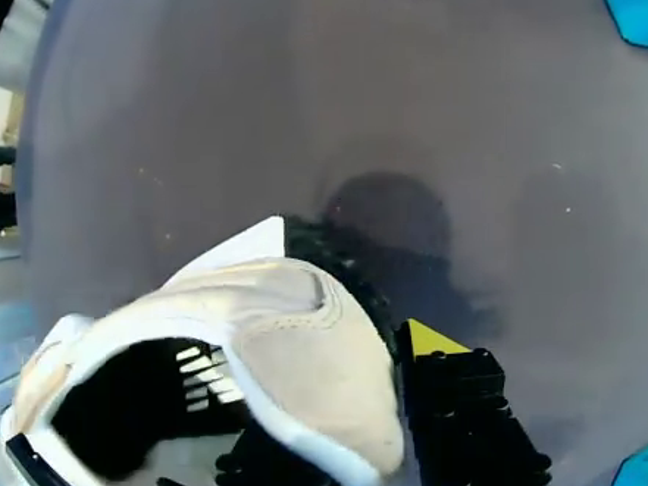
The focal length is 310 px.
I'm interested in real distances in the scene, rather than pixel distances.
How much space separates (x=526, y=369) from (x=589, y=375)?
0.061 metres

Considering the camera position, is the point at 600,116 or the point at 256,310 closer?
the point at 256,310

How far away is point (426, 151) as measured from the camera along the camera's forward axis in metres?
0.150

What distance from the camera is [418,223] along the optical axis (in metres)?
0.155

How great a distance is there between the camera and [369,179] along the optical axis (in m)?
0.157

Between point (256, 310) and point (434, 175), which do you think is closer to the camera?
point (256, 310)

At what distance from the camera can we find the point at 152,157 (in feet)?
0.599

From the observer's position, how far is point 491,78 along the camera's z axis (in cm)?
13.6

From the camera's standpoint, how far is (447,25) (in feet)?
0.448

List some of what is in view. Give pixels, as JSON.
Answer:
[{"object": "white heel collar", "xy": [293, 348]}]

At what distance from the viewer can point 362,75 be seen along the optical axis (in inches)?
5.94

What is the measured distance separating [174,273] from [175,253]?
1.4 centimetres

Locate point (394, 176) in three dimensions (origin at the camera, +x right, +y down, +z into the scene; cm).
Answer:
(3.6, -3.4, 15.5)

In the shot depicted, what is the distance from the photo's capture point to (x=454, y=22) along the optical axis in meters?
0.135

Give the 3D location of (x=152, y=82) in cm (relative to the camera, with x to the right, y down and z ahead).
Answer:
(-13.1, -10.8, 17.8)

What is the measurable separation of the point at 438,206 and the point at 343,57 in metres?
0.099

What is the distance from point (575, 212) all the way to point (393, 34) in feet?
0.496
